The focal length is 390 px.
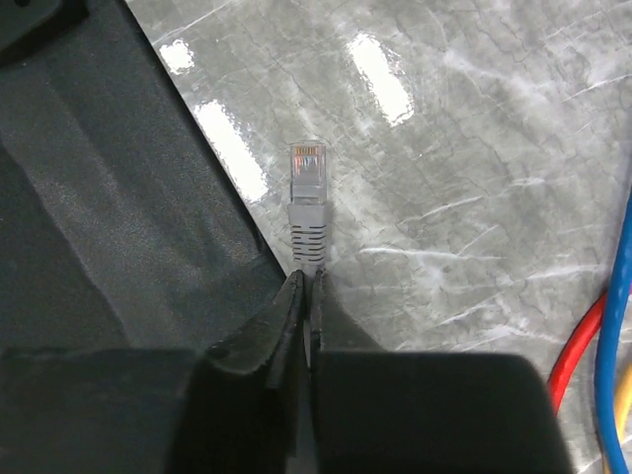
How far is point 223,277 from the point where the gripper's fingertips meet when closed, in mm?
34

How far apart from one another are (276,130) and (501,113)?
8.3 cm

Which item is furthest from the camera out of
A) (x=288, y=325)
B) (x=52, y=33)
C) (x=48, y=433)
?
(x=52, y=33)

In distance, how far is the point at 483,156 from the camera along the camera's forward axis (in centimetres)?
14.3

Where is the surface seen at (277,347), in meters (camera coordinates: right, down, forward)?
(-0.009, 0.023, 0.081)

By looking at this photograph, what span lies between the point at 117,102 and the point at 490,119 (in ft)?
0.453

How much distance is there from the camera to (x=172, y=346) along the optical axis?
0.505 feet

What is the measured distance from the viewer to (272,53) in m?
0.141

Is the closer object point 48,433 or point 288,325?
point 48,433

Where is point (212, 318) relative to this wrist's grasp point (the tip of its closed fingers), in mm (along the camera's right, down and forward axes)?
(-38, 14, 4)

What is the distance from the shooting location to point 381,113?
0.143 meters

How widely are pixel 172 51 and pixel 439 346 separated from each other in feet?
0.497

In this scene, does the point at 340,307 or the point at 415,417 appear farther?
the point at 340,307

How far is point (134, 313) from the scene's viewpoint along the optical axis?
0.152 m

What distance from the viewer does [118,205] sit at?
0.483ft

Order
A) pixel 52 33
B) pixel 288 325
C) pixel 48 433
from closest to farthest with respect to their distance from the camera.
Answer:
pixel 48 433, pixel 288 325, pixel 52 33

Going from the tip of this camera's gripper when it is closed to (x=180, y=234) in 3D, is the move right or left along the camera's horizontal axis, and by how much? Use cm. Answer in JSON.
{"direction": "left", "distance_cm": 5.0}

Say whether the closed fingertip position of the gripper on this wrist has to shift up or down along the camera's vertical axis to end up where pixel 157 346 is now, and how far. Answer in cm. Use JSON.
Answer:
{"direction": "down", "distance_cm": 2.6}

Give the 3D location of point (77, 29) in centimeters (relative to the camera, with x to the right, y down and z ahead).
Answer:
(-9.0, -7.6, 14.1)

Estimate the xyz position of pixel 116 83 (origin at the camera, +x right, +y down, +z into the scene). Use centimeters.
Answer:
(-7.7, -5.6, 14.3)

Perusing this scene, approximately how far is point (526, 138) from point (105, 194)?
0.159 meters

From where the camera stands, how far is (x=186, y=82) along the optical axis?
0.471 feet

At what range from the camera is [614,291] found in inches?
5.49

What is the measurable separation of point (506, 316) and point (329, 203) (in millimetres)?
82

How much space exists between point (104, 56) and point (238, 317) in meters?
0.110

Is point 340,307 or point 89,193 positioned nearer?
point 340,307

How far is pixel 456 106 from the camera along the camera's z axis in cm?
14.1
